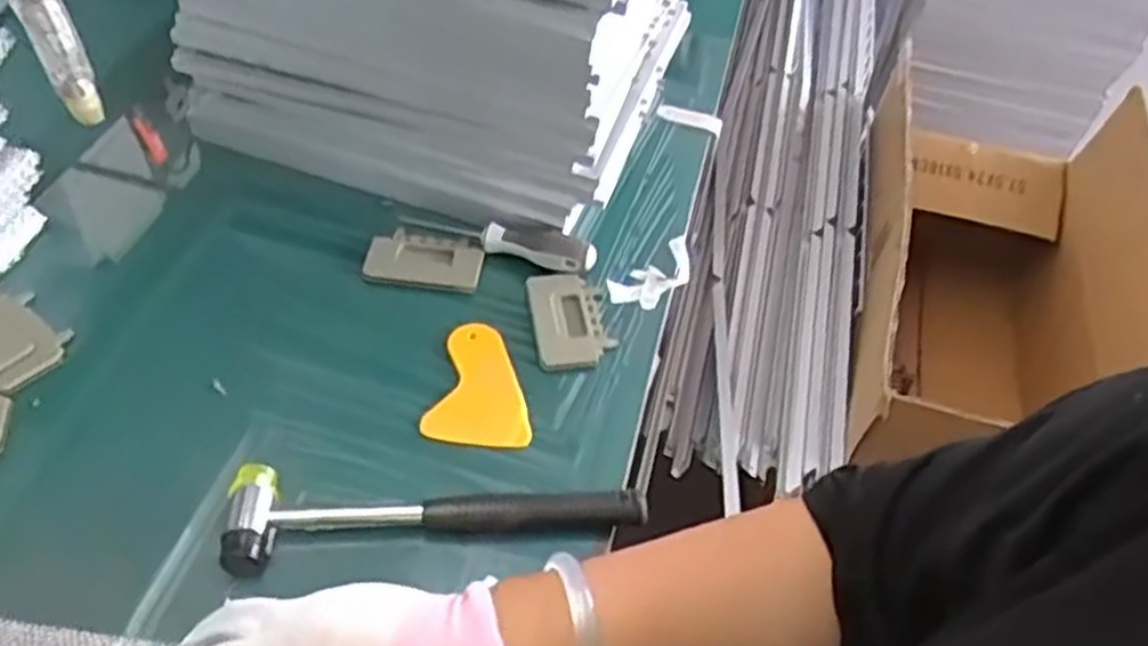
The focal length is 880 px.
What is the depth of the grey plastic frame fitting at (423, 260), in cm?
67.2
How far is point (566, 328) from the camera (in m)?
0.636
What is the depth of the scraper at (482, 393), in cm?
60.5
